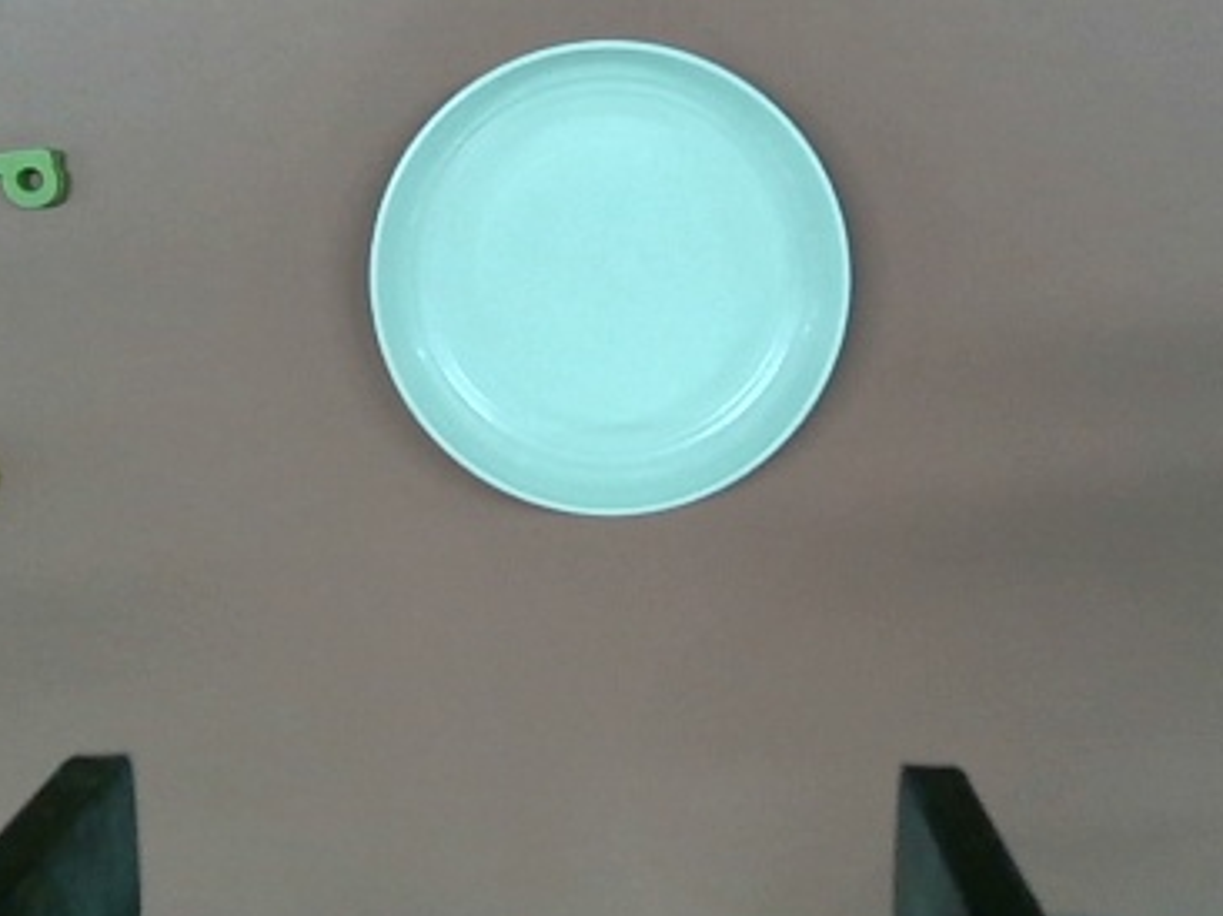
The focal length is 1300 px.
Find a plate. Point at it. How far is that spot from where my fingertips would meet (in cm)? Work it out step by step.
Where the fingertips would meet: at (528, 793), depth ≈ 16.4 cm
Plate: at (609, 269), depth ≈ 55.4 cm
Ahead = object depth - fingertip depth = 55.4 - 16.4 = 39.0 cm
Right of the fingertips ≈ 0.9 cm
Down from the fingertips ≈ -8.3 cm
Distance = √(ahead² + right² + down²) = √(39.0² + 0.9² + (-8.3)²) = 39.9 cm
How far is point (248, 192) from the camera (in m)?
0.554
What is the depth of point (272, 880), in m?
0.615
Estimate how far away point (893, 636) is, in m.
0.588
